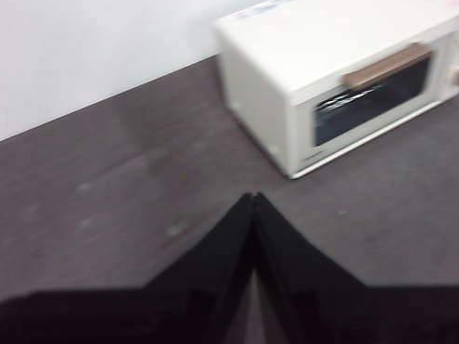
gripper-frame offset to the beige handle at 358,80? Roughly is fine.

Move the gripper 13cm right, 6cm down and 41cm forward.

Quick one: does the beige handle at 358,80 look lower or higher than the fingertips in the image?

The beige handle at 358,80 is higher in the image.

